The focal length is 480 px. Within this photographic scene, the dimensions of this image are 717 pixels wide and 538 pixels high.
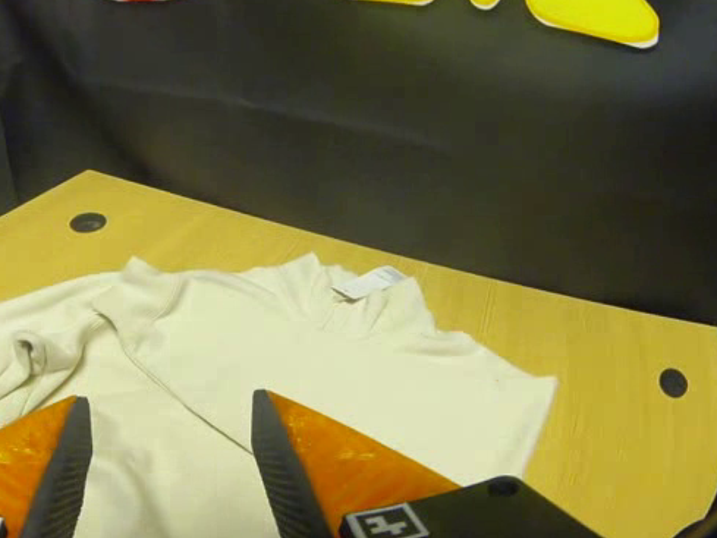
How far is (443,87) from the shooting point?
0.49 meters

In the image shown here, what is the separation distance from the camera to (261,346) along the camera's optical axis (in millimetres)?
458

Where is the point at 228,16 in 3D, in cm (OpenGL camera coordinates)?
(-14.1, 35.5, -49.5)

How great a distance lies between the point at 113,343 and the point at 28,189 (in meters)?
0.65

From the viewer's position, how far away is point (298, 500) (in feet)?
0.33

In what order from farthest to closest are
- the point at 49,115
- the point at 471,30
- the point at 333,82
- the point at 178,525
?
1. the point at 49,115
2. the point at 333,82
3. the point at 471,30
4. the point at 178,525

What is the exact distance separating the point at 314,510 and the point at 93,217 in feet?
2.23

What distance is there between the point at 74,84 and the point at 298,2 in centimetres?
43.3

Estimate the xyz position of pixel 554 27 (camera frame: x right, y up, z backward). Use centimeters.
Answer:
(23.7, 25.8, -41.3)

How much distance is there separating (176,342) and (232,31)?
16.90 inches

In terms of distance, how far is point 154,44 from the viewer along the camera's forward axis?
537 mm

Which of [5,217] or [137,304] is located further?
[5,217]

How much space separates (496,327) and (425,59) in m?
0.35

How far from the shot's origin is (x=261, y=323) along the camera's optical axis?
488 mm

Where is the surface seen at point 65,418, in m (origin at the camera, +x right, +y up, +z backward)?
(-0.084, -0.057, -0.120)

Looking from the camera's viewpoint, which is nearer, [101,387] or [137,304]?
[101,387]

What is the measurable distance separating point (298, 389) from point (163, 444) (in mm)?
132

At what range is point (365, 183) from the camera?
59.9 centimetres

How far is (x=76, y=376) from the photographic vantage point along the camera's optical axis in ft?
1.27

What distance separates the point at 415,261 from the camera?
0.65 m

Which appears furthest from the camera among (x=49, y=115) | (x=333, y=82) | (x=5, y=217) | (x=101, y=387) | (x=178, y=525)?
(x=49, y=115)

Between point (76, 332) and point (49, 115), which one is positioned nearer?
point (76, 332)

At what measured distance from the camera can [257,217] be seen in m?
0.69
